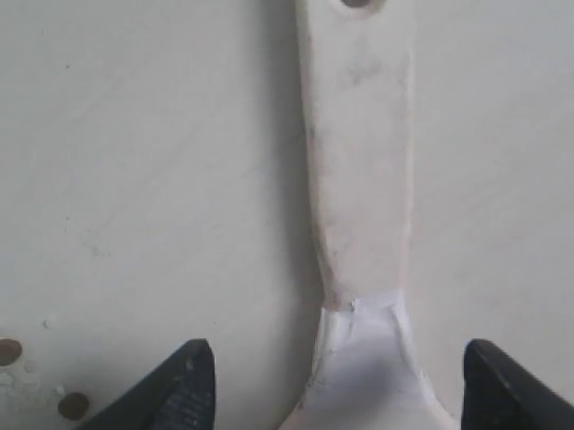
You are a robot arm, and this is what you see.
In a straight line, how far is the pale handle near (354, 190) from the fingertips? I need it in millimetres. about 45 millimetres
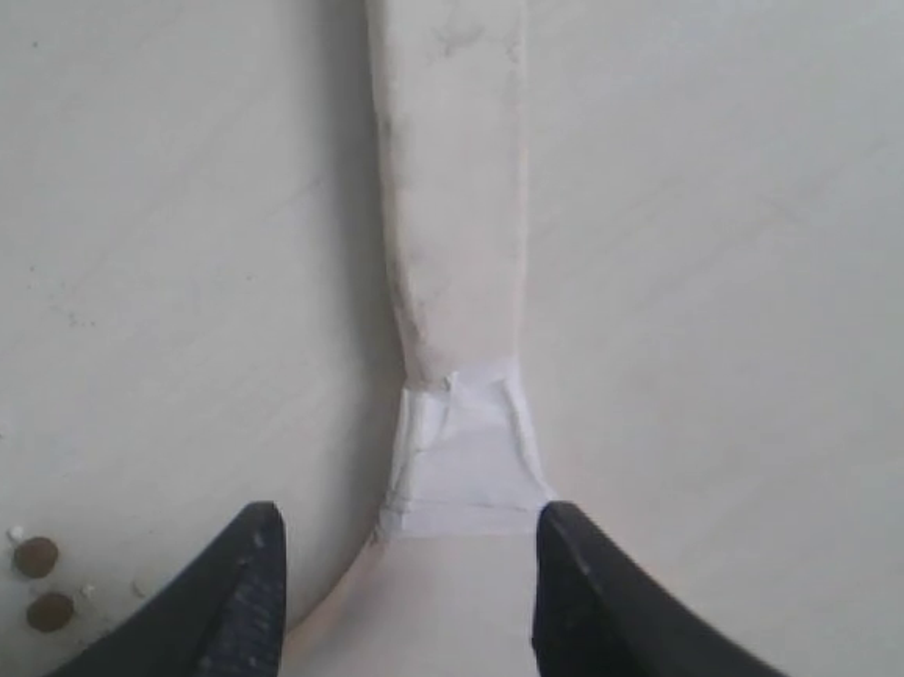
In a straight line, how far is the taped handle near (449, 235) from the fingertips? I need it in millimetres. about 55 millimetres
